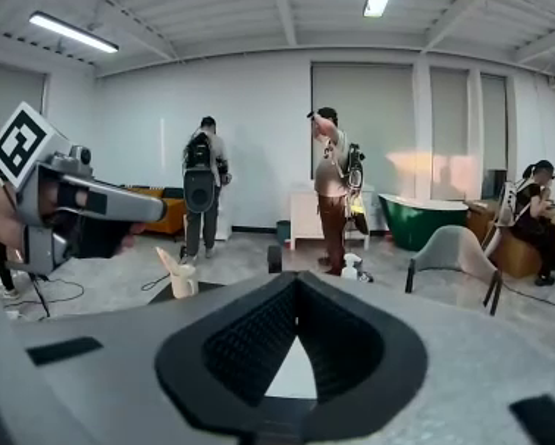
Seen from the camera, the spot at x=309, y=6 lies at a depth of 1.73 m.
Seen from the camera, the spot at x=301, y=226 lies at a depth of 2.82 m.
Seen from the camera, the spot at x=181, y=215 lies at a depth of 3.36 m.
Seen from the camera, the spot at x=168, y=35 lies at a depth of 2.32 m.
